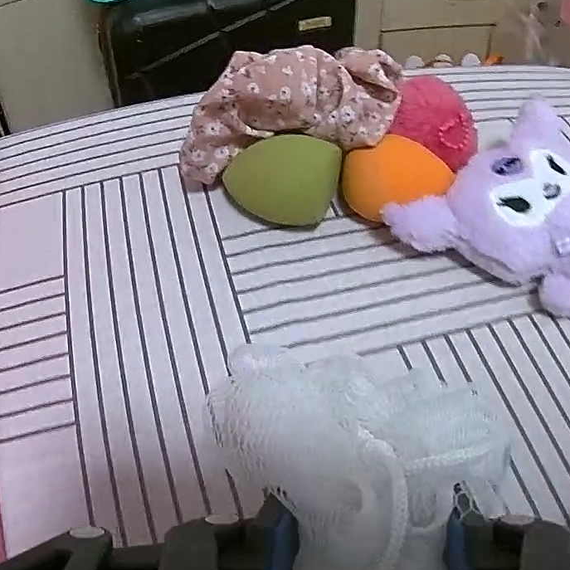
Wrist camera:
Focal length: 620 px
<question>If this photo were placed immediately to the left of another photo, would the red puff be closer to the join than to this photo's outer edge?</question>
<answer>yes</answer>
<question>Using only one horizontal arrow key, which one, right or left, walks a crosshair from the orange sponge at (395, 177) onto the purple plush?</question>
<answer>right</answer>
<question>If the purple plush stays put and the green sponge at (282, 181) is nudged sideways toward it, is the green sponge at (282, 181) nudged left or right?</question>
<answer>right</answer>
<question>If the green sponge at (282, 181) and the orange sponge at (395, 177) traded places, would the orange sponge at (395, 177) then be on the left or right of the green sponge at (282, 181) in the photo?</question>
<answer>left</answer>
